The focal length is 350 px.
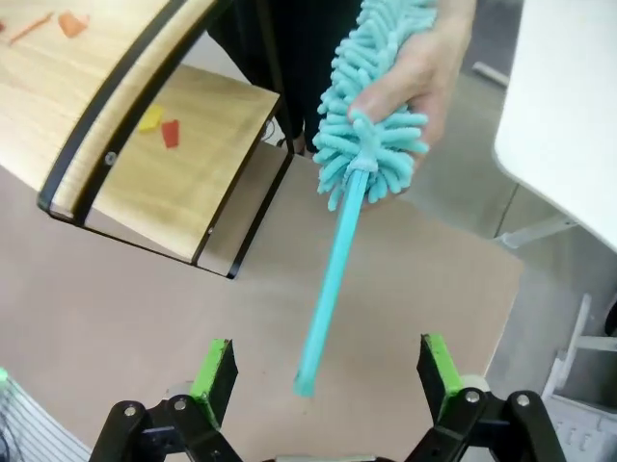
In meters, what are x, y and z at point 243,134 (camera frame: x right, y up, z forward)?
(-0.066, 0.108, 0.344)

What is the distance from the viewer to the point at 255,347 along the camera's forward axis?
18.18 inches

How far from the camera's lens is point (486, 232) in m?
1.38

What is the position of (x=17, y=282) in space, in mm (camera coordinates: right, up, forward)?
(-545, -82, 489)

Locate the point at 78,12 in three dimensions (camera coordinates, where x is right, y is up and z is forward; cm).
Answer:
(-16.9, 16.7, 17.6)

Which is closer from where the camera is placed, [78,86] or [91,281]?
[78,86]

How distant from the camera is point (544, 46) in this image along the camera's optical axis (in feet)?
1.84

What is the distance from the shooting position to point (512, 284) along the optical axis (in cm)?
46.4

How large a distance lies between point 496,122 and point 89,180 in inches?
69.08

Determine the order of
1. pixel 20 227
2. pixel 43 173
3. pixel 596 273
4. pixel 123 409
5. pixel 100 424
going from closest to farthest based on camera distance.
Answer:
pixel 123 409, pixel 43 173, pixel 100 424, pixel 20 227, pixel 596 273

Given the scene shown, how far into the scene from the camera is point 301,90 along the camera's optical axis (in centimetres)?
73.6

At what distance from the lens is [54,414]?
44.5 cm

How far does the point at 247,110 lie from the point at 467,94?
5.031ft

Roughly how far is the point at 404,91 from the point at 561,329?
161.7 centimetres

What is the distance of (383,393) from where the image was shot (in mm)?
445

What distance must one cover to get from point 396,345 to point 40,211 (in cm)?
65.2

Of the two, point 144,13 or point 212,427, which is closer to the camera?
point 212,427

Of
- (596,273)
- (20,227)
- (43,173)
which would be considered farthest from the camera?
(596,273)

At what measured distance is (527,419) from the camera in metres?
0.07

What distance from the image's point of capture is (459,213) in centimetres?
139.5

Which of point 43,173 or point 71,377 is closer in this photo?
point 43,173

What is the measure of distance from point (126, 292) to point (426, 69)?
0.49 meters

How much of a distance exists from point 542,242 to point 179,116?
158.5cm
